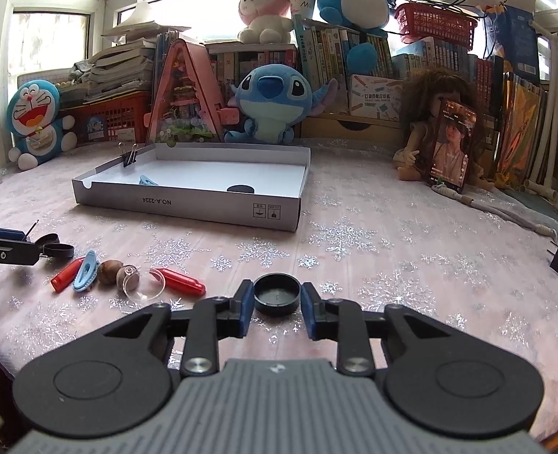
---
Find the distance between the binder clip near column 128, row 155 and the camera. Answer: I'd estimate 393 millimeters.
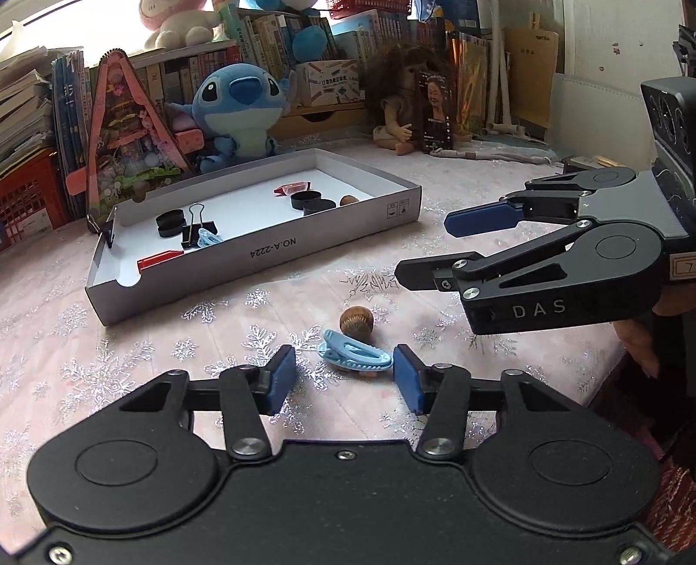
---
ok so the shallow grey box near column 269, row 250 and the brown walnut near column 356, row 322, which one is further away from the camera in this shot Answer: The shallow grey box is further.
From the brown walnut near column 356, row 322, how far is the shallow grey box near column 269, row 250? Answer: approx 98 millimeters
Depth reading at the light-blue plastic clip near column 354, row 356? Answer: 157 millimeters, roughly.
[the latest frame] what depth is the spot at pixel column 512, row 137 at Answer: I'd estimate 703 millimeters.
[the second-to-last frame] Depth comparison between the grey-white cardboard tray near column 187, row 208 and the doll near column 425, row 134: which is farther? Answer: The doll is the more distant one.
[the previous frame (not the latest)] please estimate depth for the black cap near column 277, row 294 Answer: Looks like 162 millimeters.
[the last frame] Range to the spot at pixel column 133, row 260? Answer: The spot at pixel column 133, row 260 sits about 266 millimeters away.
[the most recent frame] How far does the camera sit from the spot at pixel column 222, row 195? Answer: It's roughly 400 millimeters from the lens.
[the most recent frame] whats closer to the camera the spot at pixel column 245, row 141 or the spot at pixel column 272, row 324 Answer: Going with the spot at pixel column 272, row 324.
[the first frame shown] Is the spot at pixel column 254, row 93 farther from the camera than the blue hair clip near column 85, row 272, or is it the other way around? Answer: Looks like the spot at pixel column 254, row 93.
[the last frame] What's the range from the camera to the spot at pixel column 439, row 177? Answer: 419 millimeters or so.
